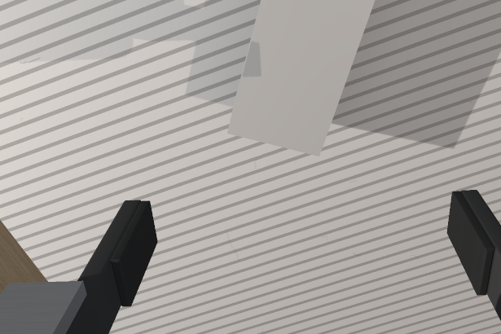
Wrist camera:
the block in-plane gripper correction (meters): right: 0.00 / up: 0.02
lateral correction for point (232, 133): left
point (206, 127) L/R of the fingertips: left
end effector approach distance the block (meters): 0.11
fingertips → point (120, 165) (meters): 0.21
